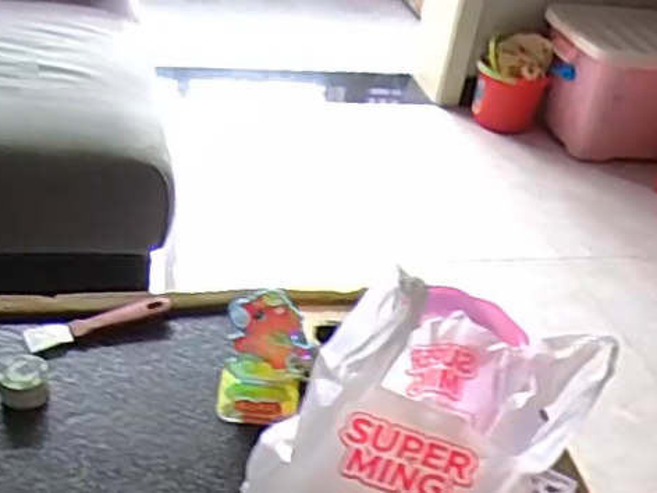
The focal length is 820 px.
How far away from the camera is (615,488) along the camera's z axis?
4.443ft

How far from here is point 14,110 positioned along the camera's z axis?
4.157 feet

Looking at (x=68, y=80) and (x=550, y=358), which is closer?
(x=550, y=358)

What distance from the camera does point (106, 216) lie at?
1270mm

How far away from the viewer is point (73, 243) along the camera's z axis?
4.226 feet

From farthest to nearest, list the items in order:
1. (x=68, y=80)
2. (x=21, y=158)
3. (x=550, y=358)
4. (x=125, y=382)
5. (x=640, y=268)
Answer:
1. (x=640, y=268)
2. (x=68, y=80)
3. (x=21, y=158)
4. (x=125, y=382)
5. (x=550, y=358)

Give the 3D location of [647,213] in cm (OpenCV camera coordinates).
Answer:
(81.6, -8.4, 213.0)

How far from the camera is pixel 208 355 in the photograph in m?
0.883

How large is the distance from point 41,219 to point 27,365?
509mm

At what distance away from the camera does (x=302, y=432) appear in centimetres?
65.8

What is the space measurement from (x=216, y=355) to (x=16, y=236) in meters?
0.540

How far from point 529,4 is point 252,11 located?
3.039 ft

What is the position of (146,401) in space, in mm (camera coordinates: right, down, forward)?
(-182, 155, 812)

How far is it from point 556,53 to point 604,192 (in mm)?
456

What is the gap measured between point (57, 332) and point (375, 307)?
38.2cm

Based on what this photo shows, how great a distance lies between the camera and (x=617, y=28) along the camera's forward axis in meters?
2.281

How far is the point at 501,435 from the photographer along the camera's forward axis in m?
0.728

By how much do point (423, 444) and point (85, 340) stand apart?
0.399 m

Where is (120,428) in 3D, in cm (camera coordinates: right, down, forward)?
(-19.9, 17.4, 77.7)

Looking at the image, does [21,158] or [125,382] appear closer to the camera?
[125,382]

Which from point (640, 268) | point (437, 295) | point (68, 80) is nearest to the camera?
point (437, 295)

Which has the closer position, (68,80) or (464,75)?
(68,80)

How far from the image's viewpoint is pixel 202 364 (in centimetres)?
87.3
